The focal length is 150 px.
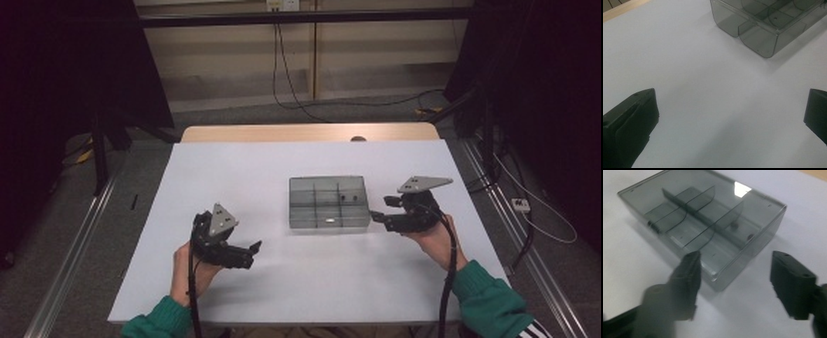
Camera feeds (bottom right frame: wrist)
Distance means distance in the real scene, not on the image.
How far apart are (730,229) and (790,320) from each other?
0.445ft

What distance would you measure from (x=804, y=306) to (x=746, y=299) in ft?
0.321

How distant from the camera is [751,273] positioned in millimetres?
180

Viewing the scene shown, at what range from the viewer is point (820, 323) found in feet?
0.200

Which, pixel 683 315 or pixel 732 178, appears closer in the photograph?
pixel 683 315

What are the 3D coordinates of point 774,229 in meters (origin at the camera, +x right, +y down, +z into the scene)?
(0.075, -0.030, 0.188)

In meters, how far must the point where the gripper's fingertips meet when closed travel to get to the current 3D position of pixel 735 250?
0.087

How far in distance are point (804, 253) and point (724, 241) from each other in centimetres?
10.5

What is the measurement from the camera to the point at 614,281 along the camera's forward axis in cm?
18.9

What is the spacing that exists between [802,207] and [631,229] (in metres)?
0.271

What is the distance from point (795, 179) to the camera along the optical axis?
11.07 inches

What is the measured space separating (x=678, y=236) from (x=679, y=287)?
0.520ft

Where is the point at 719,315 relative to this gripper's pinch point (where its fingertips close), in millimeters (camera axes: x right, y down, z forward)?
(-10, 57, 46)

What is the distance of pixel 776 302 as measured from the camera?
6.29 inches

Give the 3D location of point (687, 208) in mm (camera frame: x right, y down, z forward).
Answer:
(-40, -66, 225)

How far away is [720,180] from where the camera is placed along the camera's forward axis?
8.90 inches

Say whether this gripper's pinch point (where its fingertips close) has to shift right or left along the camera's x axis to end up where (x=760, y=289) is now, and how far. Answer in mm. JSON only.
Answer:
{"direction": "right", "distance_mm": 37}

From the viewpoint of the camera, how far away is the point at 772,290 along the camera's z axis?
0.549ft

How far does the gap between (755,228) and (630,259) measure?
0.572ft

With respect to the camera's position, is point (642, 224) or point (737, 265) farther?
point (642, 224)

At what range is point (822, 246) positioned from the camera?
194mm

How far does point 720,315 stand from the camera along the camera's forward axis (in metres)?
0.158

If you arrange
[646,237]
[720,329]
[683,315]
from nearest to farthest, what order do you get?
[683,315]
[720,329]
[646,237]

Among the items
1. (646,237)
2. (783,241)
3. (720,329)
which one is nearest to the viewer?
(720,329)

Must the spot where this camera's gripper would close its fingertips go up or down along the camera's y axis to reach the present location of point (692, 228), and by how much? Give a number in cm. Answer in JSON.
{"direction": "up", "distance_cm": 4.4}

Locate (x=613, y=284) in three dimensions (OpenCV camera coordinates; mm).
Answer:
(-120, 36, 187)
